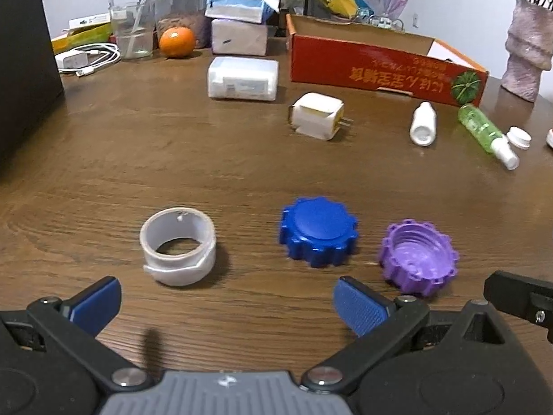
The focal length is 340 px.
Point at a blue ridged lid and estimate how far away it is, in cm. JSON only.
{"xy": [318, 232], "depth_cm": 20.6}
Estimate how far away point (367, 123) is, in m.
0.366
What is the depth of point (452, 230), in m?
0.229
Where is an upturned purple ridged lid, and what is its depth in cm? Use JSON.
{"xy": [418, 257], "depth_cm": 20.1}
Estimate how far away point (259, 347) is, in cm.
16.6
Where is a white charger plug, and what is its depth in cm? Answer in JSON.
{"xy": [318, 115], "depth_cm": 31.8}
